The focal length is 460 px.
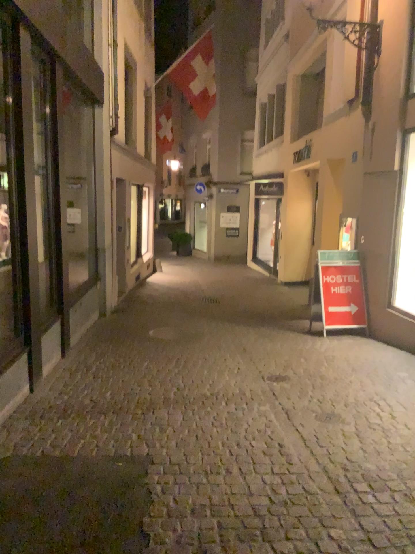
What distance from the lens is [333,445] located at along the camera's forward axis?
3193mm

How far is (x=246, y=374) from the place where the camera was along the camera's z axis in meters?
4.64

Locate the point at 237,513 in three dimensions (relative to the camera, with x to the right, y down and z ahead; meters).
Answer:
(0.16, 1.25, 2.40)

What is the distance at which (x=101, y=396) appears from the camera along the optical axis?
392 cm

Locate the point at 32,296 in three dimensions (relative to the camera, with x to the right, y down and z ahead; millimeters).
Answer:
(-1521, 223, 4035)

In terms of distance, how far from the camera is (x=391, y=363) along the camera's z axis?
4910 millimetres

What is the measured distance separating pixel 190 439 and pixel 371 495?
121cm

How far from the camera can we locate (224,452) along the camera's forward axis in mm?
3041

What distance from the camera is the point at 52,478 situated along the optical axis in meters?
2.65

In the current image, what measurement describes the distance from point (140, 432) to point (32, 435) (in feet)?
2.41

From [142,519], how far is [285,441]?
1.27 m

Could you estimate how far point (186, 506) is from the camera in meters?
2.43

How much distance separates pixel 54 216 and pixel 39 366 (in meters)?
1.51

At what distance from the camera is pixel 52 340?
15.5 feet

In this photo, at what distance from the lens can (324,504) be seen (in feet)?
8.23

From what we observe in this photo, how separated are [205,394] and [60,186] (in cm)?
261

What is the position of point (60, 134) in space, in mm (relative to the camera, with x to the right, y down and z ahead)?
(-1533, -1432, 4848)
